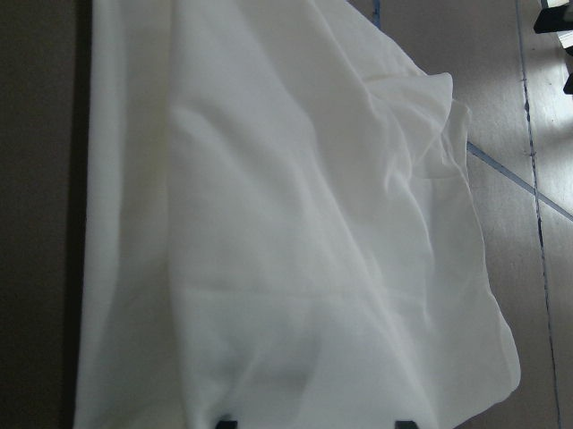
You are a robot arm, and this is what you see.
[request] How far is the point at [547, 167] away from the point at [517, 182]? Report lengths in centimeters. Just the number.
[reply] 17.1
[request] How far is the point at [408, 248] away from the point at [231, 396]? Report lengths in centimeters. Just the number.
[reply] 15.2
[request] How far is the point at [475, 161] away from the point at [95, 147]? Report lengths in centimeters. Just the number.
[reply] 38.2
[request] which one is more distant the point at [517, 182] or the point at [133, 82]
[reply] point at [517, 182]
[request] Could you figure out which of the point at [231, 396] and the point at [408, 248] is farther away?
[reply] point at [408, 248]
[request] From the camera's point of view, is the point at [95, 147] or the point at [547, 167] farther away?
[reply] point at [547, 167]
